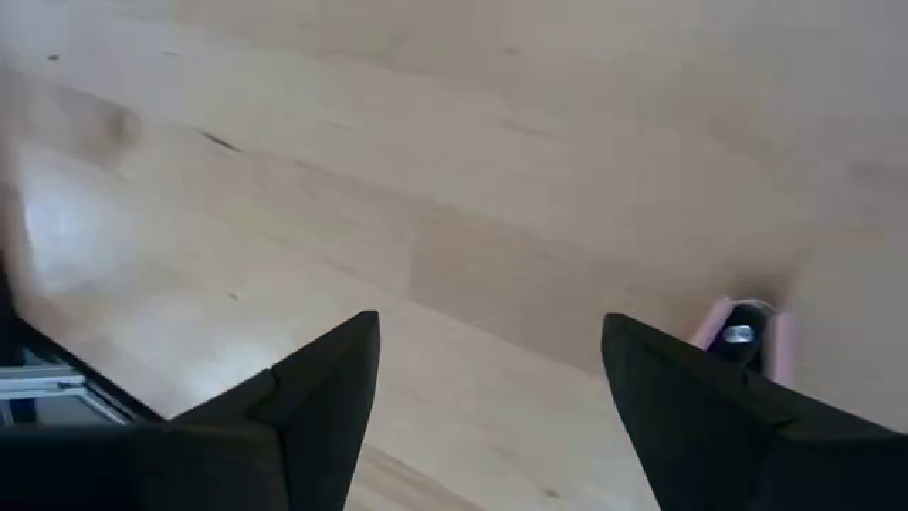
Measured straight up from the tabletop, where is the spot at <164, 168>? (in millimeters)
0 millimeters
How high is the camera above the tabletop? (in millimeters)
163 millimeters
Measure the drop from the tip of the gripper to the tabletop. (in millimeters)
71 millimeters
